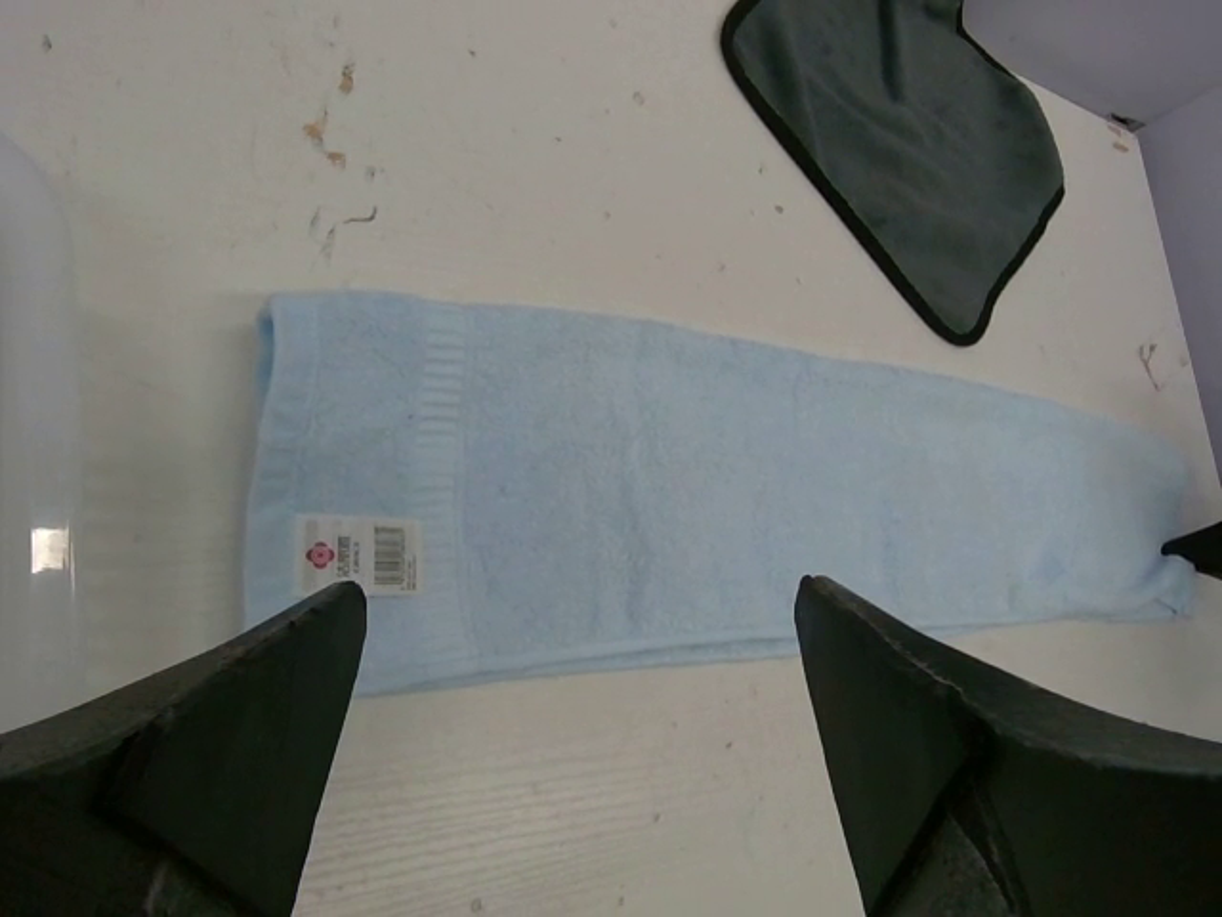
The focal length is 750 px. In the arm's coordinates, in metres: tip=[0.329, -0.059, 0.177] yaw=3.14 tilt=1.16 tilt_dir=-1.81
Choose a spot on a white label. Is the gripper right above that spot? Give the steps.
White label: at (371, 553)
Spot straight below the gripper: (389, 621)
Error right in the image ≈ -0.009 m
Error up in the image ≈ 0.026 m
Image right, in the arm's axes = (cos(yaw), sin(yaw)) = (cos(3.14), sin(3.14)) = (-1.000, 0.002)
Image up, in the arm's axes = (-sin(yaw), cos(yaw)) = (-0.002, -1.000)
Move = error right · image right + error up · image up = -0.009 · (-1.000, 0.002) + 0.026 · (-0.002, -1.000) = (0.009, -0.026) m
Target = tip + move = (0.329, -0.059) + (0.009, -0.026) = (0.338, -0.085) m
Distance to move = √(0.009² + (-0.026)²) = 0.028 m
Lined up (within 0.02 m)? 0.028 ≥ 0.02, so no
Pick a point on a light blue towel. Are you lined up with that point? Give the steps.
Light blue towel: at (621, 488)
Spot straight below the gripper: (389, 621)
Error right in the image ≈ 0.103 m
Error up in the image ≈ 0.065 m
Image right, in the arm's axes = (cos(yaw), sin(yaw)) = (cos(3.14), sin(3.14)) = (-1.000, 0.002)
Image up, in the arm's axes = (-sin(yaw), cos(yaw)) = (-0.002, -1.000)
Move = error right · image right + error up · image up = 0.103 · (-1.000, 0.002) + 0.065 · (-0.002, -1.000) = (-0.103, -0.065) m
Target = tip + move = (0.329, -0.059) + (-0.103, -0.065) = (0.226, -0.124) m
Distance to move = √((-0.103)² + (-0.065)²) = 0.122 m
Lined up (within 0.02 m)? 0.122 ≥ 0.02, so no
